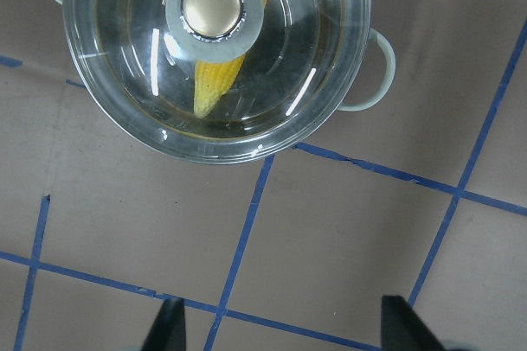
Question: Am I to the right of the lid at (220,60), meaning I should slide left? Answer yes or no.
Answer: yes

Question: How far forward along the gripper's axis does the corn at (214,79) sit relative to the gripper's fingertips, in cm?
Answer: 22.4 cm along the approach axis.

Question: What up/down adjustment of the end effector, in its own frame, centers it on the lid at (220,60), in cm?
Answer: The gripper should go 12.1 cm up.

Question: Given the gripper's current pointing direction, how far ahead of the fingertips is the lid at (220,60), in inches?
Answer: 5.8 in forward.

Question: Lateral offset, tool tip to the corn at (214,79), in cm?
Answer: Looks like 4.7 cm to the left.

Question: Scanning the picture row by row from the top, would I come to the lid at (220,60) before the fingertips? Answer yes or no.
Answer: Yes.

